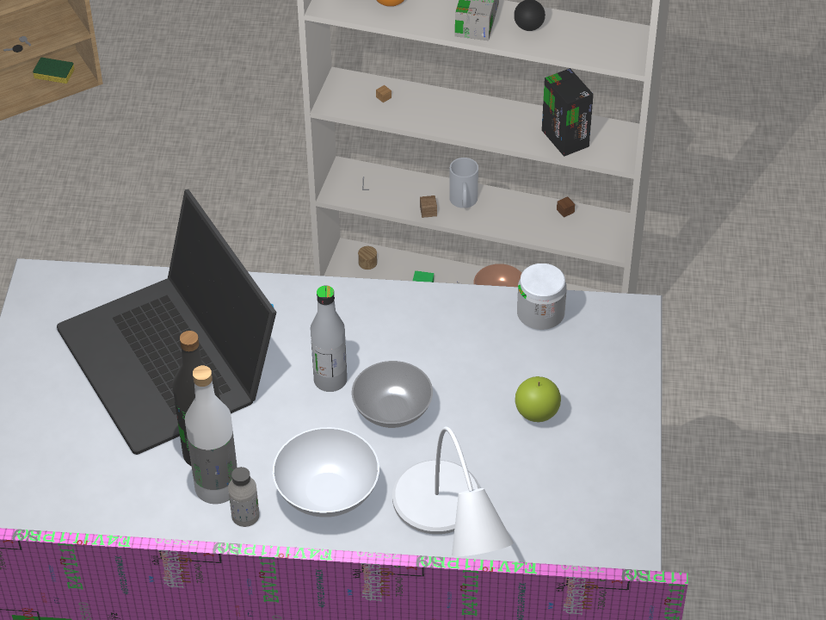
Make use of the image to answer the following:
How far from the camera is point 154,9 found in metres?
5.65

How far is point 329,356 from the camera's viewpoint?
11.381 feet

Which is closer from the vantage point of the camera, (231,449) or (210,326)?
(231,449)

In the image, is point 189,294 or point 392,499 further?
point 189,294

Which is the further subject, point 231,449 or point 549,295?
point 549,295

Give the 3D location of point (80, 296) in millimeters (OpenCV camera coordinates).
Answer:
(-617, -25, 3697)

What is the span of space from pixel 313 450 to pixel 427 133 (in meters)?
1.23

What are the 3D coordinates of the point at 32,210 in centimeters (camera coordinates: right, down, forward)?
(-97.9, -25.5, 511.8)

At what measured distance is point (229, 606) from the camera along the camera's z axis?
3.03 metres

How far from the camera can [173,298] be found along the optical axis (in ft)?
12.06

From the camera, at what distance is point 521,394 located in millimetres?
3453

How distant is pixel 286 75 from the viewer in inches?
214.92

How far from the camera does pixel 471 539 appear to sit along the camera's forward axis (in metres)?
3.01

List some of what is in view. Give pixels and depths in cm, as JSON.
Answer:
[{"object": "jar", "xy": [541, 296], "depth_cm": 356.6}]

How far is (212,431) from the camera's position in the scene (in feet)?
10.62

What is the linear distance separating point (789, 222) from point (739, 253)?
176 millimetres

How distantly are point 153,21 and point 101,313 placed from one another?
2.13m

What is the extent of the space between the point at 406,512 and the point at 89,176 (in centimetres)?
214.9
